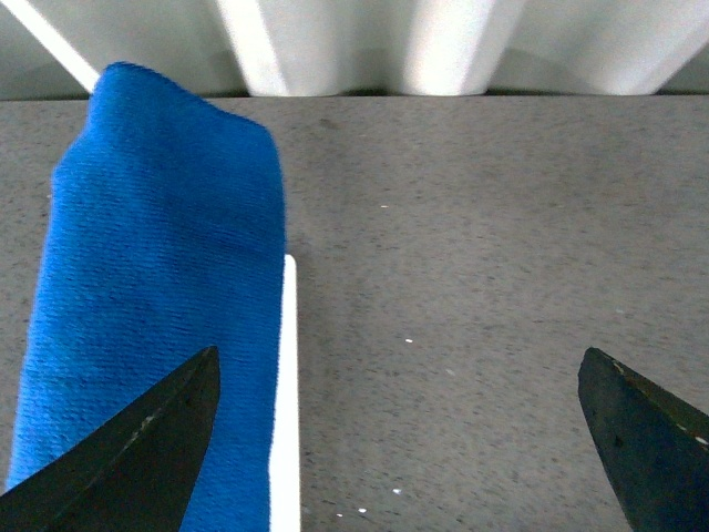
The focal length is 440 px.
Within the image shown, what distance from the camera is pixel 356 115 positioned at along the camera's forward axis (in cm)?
37.8

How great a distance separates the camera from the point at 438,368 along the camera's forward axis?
314 millimetres

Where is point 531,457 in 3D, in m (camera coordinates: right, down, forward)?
(0.119, 0.124, 0.296)

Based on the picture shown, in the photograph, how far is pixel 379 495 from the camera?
0.958 ft

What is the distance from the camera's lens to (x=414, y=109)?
378 millimetres

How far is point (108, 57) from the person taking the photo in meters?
0.346

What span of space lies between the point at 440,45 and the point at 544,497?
1.103 ft

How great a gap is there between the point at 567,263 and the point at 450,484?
0.183m

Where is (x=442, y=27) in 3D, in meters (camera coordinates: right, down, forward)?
(0.066, -0.183, 0.328)

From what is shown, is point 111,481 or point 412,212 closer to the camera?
point 111,481

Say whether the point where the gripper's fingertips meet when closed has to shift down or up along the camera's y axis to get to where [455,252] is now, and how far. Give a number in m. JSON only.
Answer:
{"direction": "up", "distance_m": 0.037}

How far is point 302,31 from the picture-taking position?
0.329 metres

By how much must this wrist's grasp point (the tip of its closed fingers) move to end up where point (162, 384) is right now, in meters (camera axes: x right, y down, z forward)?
(-0.046, 0.000, -0.016)

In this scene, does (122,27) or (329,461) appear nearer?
(329,461)

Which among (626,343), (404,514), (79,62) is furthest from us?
(79,62)

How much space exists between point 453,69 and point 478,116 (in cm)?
4.4

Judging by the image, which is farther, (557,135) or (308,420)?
(557,135)

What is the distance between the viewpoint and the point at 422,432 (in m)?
0.302

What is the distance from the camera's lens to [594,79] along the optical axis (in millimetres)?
385

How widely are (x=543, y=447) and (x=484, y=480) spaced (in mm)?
46

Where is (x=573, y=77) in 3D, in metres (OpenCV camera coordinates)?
(0.193, -0.172, 0.386)

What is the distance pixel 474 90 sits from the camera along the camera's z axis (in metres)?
0.383

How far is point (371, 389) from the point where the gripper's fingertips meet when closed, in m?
0.218

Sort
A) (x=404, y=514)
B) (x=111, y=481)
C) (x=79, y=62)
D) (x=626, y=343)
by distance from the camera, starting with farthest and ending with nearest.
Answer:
(x=79, y=62) > (x=626, y=343) > (x=404, y=514) > (x=111, y=481)

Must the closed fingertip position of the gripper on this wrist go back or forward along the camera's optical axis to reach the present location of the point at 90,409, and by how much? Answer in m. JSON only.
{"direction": "forward", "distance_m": 0.040}

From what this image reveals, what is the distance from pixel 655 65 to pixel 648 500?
0.406 meters

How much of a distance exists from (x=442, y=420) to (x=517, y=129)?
0.802ft
